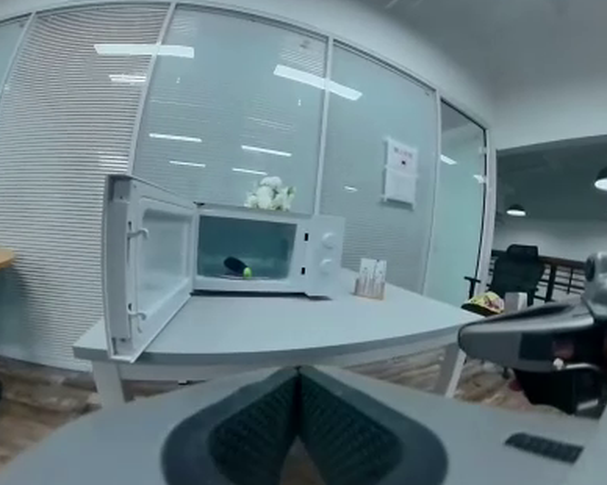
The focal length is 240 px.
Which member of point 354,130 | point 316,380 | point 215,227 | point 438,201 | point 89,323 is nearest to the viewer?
point 316,380

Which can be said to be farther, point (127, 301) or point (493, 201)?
point (493, 201)

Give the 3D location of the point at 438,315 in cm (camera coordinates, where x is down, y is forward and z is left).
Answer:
(21.3, 63.2, -40.4)

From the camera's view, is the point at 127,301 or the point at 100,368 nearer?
the point at 127,301

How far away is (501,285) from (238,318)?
99.10 inches

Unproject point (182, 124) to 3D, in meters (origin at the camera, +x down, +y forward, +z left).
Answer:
(-0.658, 1.141, 0.659)

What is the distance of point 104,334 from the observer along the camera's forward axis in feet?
1.05

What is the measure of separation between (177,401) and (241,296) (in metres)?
0.61

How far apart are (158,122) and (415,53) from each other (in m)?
2.17

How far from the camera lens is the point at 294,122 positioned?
4.492ft

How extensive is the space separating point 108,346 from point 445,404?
0.36 metres

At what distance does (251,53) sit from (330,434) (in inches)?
68.28

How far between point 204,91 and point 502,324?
1550 mm

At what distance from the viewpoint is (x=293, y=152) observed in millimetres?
1380

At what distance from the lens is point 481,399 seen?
1.15 metres

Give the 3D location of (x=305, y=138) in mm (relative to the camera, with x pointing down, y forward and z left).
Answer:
(-645, 1401, -17)

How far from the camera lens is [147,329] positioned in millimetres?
303

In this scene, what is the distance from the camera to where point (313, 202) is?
145.4cm

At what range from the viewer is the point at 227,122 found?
1.23 meters

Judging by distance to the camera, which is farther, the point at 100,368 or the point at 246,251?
the point at 246,251

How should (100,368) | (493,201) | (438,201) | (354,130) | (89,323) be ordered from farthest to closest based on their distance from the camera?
1. (493,201)
2. (438,201)
3. (354,130)
4. (89,323)
5. (100,368)

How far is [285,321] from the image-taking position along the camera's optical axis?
507 mm

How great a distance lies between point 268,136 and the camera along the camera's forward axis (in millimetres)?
1318
